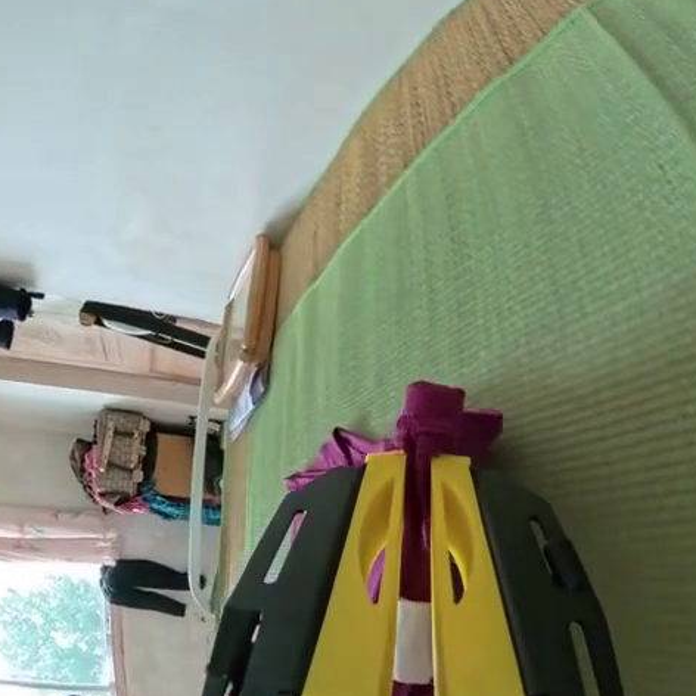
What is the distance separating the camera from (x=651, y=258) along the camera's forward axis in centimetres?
23.2

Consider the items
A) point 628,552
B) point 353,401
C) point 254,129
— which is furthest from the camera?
point 254,129

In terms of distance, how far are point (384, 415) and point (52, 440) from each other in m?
3.493

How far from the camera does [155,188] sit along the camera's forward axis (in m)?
1.010

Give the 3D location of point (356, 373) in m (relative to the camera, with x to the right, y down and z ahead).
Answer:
(0.011, 0.035, 0.580)

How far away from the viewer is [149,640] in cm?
266.3

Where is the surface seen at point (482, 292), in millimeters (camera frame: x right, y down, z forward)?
(124, -56, 380)

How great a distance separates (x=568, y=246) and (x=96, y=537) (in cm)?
357.9

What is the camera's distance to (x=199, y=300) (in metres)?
1.530

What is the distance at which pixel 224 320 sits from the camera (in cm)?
140.3

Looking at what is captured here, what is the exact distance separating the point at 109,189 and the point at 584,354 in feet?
3.805

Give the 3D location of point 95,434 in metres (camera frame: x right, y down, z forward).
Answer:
(-1.973, 0.539, 2.867)

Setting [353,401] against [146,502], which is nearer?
[353,401]

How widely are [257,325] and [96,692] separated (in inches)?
150.39

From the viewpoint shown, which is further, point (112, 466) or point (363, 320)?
point (112, 466)

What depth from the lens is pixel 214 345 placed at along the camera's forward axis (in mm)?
1485

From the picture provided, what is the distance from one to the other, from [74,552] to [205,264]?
9.078 feet

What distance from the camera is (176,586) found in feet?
9.371

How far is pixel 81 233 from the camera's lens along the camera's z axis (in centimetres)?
113.8

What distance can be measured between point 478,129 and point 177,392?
248.7 centimetres

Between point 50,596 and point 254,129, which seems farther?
point 50,596

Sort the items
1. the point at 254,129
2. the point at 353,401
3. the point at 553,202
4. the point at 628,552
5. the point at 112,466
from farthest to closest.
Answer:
the point at 112,466, the point at 254,129, the point at 353,401, the point at 553,202, the point at 628,552

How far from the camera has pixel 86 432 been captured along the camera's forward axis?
9.626ft
